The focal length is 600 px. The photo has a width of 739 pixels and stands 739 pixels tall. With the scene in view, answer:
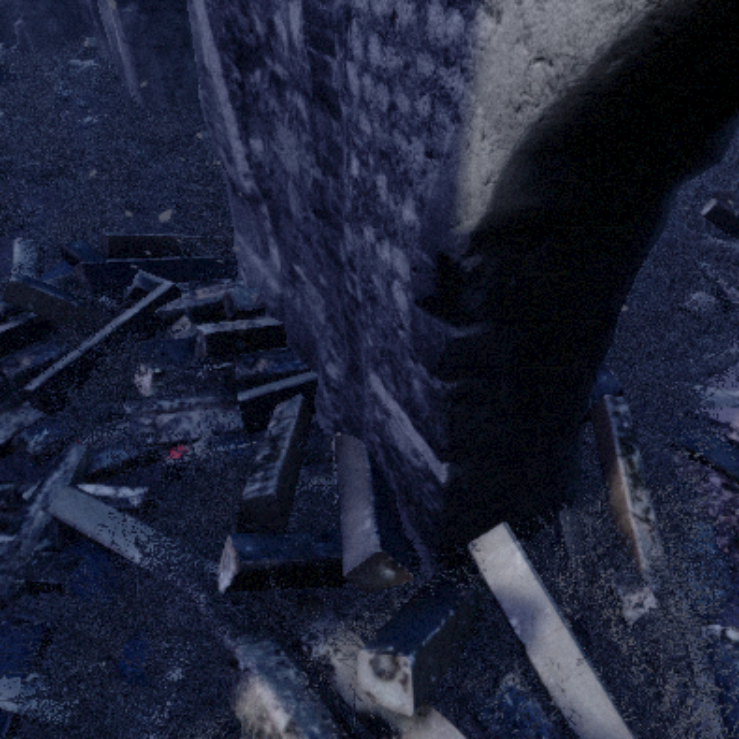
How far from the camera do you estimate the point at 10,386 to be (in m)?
4.22

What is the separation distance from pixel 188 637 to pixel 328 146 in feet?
7.09

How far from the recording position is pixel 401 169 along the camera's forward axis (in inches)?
77.3

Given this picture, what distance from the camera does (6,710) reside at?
8.29 feet

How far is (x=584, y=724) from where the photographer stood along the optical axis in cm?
213

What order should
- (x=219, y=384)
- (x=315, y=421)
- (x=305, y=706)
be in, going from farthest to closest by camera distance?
1. (x=219, y=384)
2. (x=315, y=421)
3. (x=305, y=706)

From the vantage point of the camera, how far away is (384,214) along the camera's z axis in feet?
7.14

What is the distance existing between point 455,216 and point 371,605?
1.75 meters

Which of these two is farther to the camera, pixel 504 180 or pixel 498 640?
pixel 498 640

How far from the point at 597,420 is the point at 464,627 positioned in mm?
1512

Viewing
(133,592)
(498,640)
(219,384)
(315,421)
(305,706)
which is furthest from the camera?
(219,384)

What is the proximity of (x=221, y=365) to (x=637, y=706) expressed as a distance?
3394 millimetres

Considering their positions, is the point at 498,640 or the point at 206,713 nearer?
the point at 206,713

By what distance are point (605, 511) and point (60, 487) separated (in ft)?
9.91

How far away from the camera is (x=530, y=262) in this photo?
188 centimetres

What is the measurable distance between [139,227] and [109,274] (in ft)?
5.65

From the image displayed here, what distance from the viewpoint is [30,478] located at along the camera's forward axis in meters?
3.84

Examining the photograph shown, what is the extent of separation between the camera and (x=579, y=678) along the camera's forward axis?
2.23 m

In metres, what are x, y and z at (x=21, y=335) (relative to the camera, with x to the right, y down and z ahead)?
(-2.33, -0.20, 4.38)

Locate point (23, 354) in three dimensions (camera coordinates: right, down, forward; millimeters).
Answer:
(-2271, -70, 4274)

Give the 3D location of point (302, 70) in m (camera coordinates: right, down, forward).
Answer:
(-0.25, -1.18, 2.58)

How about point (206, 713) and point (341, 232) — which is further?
point (341, 232)

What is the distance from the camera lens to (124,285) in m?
4.79
